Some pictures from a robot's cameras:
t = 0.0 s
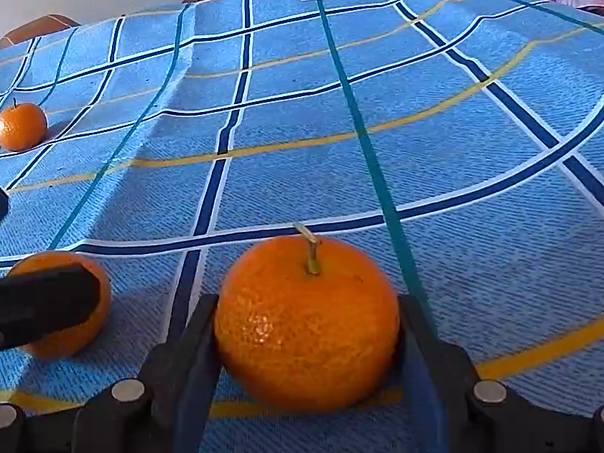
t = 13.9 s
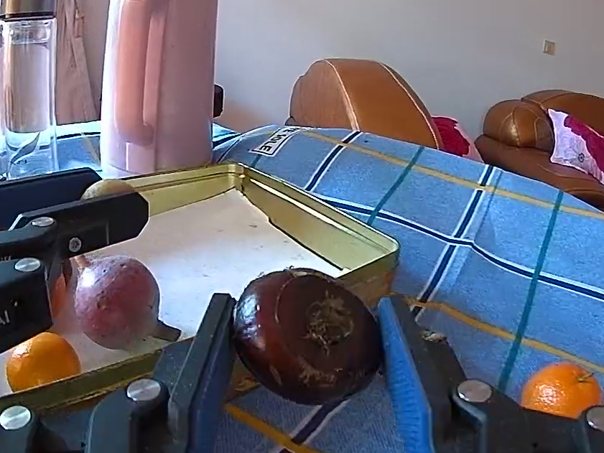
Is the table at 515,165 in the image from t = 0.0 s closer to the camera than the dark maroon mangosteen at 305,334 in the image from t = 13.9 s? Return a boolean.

False

